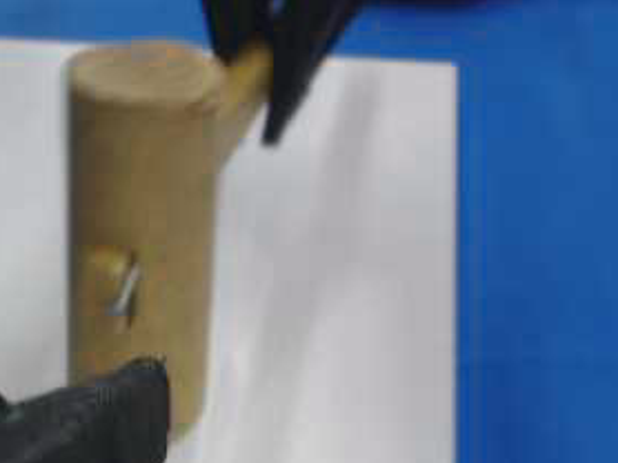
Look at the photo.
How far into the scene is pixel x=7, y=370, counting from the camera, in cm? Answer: 49.8 centimetres
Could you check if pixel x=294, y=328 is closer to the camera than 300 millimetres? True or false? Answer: false
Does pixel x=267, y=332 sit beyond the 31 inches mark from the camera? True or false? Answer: false
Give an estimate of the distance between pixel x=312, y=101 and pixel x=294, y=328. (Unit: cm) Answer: 15.5 centimetres
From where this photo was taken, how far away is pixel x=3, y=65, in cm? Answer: 66.1 centimetres
